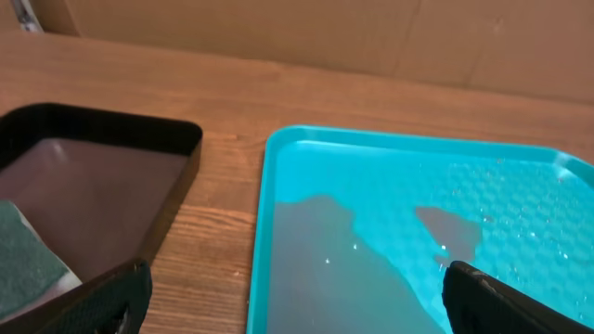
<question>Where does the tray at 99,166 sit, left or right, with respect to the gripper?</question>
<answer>Left for the tray at 99,166.</answer>
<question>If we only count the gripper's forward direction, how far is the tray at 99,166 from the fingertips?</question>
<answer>The tray at 99,166 is 19.7 cm ahead.</answer>
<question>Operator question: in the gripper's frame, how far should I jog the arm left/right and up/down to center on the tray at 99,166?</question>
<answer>Shift 19.7 cm to the left and 5.8 cm down.</answer>
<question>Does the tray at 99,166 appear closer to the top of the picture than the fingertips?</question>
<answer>Yes.</answer>
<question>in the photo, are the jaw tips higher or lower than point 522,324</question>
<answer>In the photo, the jaw tips appear higher than point 522,324.</answer>
